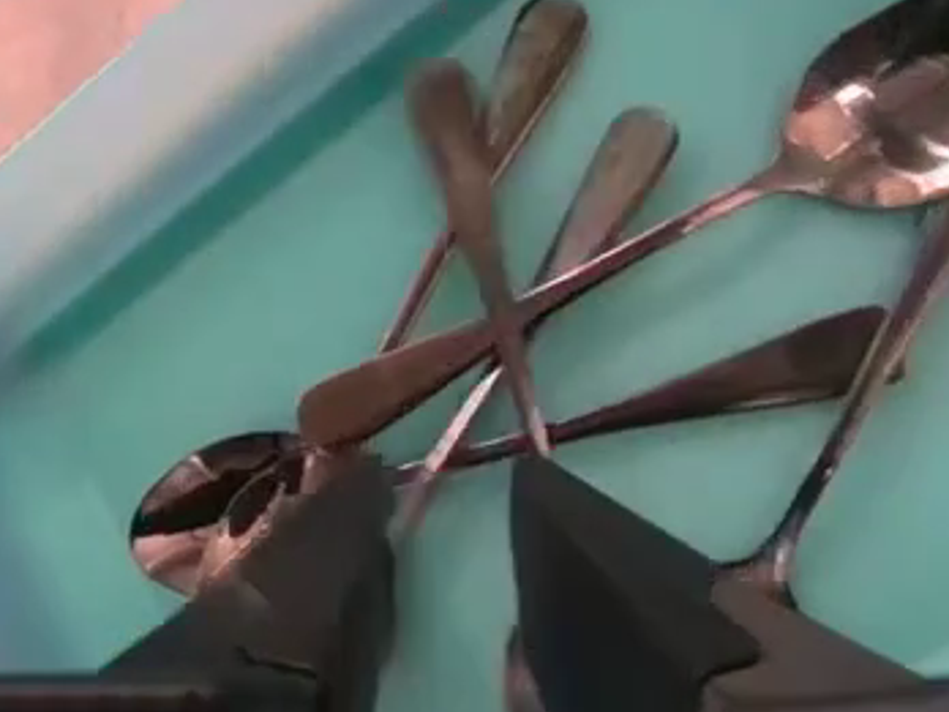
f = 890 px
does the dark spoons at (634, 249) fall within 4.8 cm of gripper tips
no
